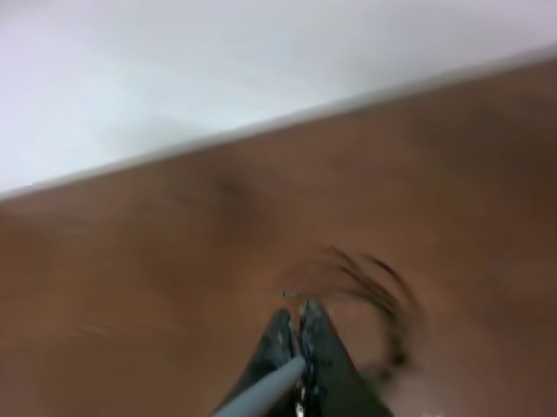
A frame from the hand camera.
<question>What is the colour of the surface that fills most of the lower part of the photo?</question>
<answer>The surface is brown.</answer>
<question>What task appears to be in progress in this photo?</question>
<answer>The gripper appears to be approaching a thin, dark, curved bundle, possibly to pick it up.</answer>
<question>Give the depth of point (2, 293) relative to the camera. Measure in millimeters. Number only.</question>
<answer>755</answer>
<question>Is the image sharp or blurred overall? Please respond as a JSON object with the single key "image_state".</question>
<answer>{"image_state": "blurred"}</answer>
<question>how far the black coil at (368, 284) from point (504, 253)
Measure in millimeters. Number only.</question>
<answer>176</answer>
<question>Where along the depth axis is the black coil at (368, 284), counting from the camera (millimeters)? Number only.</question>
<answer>514</answer>
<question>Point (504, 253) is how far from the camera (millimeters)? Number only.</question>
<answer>469</answer>
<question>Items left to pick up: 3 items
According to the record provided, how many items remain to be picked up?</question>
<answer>3 items</answer>
